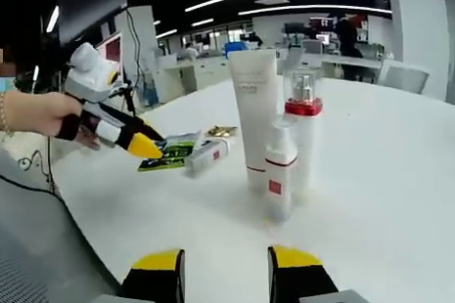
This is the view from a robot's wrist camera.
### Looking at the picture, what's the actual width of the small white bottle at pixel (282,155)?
2.7 cm.

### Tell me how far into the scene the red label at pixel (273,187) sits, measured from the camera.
21.5 cm.

